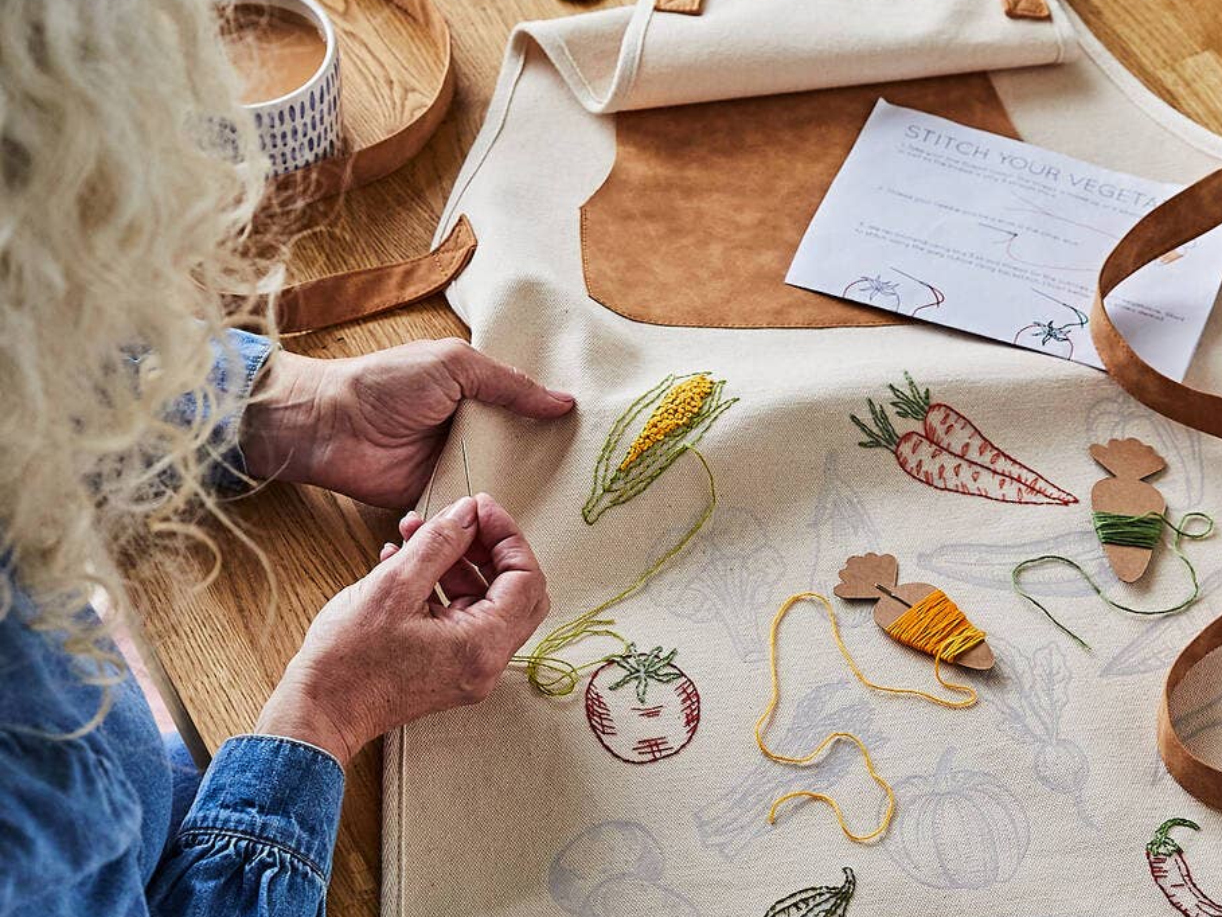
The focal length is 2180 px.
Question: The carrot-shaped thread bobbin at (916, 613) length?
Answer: About 9.0 centimetres, I think.

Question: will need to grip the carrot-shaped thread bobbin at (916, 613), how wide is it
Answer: 3.3 centimetres, roughly.

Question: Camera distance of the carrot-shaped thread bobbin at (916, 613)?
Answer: 111.6 centimetres from the camera.

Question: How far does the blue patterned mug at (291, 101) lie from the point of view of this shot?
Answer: 119.9 centimetres or so.

